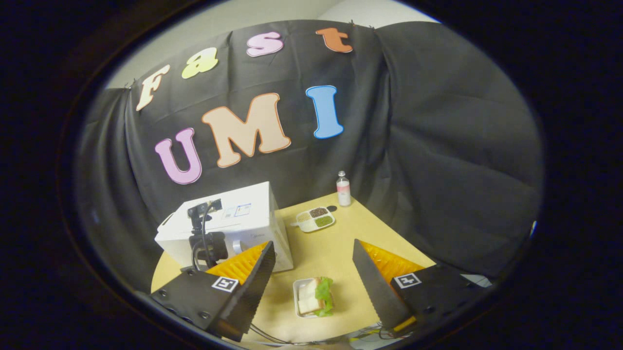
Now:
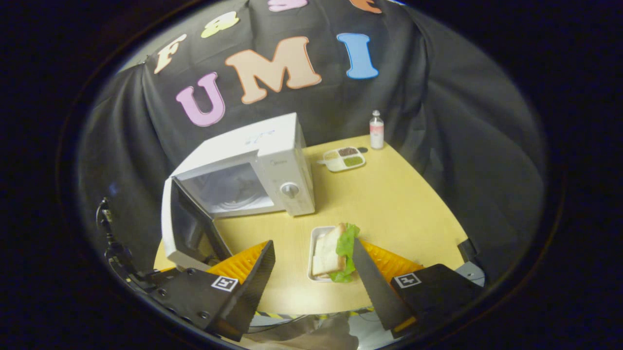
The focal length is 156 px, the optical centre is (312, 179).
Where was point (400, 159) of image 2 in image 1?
[368, 213]
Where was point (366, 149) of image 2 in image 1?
[335, 208]
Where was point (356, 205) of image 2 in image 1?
[330, 261]
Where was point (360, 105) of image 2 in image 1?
[328, 163]
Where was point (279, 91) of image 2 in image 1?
[252, 156]
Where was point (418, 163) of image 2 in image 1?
[385, 211]
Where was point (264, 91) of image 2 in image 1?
[238, 156]
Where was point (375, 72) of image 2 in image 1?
[340, 128]
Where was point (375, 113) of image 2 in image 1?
[341, 173]
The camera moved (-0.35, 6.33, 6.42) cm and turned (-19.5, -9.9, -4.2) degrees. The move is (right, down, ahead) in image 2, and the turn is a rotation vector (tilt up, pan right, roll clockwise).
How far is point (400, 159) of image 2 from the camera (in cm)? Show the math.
Same point in image 1: (368, 213)
Lens distortion: too large to triangulate
Estimated depth ≈ 54.3 cm
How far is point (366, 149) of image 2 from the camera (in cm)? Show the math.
Same point in image 1: (335, 208)
Lens distortion: small
Corrected for the turn = (335, 208) rotated by (19.5, 9.9, 4.2) degrees = (363, 157)
Disparity in y = 157 - 149 = 8 px, too small to triangulate
Estimated depth ≈ 64.7 cm
